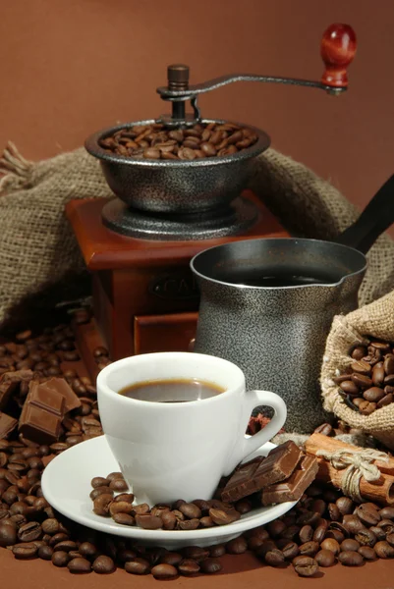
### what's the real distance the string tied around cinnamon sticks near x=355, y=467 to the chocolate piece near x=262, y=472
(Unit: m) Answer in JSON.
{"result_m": 0.058}

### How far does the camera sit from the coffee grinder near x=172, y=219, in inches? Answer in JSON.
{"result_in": 37.1}

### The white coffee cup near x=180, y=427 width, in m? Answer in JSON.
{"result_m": 0.083}

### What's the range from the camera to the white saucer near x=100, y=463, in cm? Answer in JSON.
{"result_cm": 79.9}

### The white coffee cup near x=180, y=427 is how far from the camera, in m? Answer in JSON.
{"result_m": 0.734}

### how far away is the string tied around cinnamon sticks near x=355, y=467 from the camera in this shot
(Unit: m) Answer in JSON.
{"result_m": 0.786}

